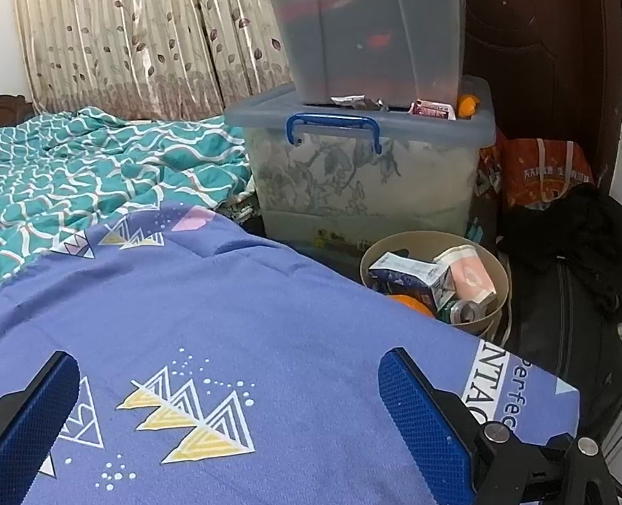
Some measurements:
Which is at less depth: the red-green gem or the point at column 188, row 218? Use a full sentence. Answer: I'd need a view that shows the red-green gem, and this one doesn't.
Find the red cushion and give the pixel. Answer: I can't tell, because I don't see any red cushion.
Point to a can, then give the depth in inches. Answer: column 463, row 312, 17.7 in
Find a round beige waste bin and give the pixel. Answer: column 501, row 280
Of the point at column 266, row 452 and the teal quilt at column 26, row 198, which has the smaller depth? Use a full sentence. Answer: Between the teal quilt at column 26, row 198 and the point at column 266, row 452, the nearer to the camera turns out to be the point at column 266, row 452.
